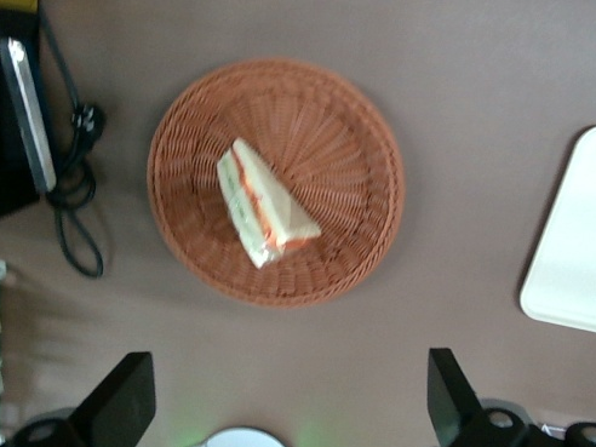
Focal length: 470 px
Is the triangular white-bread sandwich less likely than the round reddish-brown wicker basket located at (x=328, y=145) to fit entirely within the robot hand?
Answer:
no
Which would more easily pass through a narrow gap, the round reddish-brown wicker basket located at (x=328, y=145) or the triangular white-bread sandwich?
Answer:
the triangular white-bread sandwich
